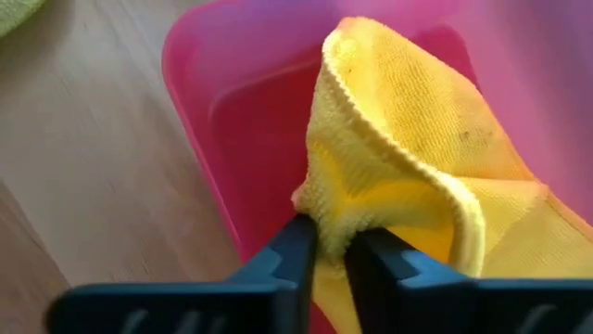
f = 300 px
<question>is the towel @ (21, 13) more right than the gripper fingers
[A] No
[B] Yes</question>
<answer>[A] No</answer>
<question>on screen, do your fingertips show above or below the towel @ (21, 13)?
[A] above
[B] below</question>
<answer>[B] below</answer>
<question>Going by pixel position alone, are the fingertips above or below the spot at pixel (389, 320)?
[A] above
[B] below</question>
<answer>[A] above</answer>
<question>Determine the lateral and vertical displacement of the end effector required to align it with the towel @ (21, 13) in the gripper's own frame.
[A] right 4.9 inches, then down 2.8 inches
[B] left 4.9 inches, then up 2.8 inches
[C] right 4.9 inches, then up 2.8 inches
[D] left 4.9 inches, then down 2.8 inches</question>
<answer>[B] left 4.9 inches, then up 2.8 inches</answer>
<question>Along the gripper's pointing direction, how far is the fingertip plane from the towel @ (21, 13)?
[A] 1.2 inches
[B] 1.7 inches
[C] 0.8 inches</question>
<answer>[B] 1.7 inches</answer>
